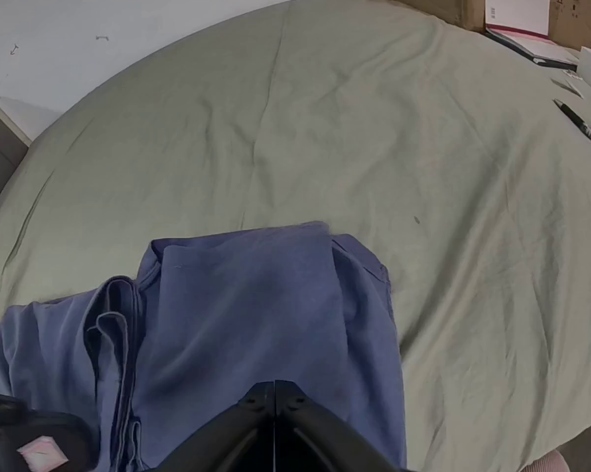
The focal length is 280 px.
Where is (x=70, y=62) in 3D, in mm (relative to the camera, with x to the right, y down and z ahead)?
(-821, -706, 703)

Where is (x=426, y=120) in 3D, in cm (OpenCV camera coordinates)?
(13.0, -11.7, 24.8)

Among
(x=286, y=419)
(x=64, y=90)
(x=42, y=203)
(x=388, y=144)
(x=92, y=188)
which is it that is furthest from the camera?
(x=64, y=90)

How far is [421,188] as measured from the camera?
0.672ft

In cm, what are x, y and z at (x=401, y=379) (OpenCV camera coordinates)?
(6.1, 7.7, 13.4)

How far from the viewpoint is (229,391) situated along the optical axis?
0.138 m

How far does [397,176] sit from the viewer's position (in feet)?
0.706

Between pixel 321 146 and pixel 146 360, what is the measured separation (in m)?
0.229

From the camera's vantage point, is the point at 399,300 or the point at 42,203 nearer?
the point at 399,300

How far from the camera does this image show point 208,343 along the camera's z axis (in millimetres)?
154

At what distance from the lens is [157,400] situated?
0.471ft

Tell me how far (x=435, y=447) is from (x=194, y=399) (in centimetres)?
14.4

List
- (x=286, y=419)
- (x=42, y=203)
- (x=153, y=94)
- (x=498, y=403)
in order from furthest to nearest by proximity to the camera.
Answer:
(x=153, y=94), (x=42, y=203), (x=498, y=403), (x=286, y=419)

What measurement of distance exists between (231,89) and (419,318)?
0.380 meters

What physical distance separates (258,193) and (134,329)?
0.146m

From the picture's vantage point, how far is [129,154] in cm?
34.7

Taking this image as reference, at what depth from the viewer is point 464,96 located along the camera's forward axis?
0.264 m

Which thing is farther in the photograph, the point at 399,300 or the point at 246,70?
the point at 246,70

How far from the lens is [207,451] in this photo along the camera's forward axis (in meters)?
0.054

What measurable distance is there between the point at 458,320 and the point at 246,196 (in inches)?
7.33

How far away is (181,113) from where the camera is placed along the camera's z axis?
369 millimetres

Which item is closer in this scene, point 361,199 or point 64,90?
point 361,199

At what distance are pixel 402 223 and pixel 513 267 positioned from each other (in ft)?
0.282
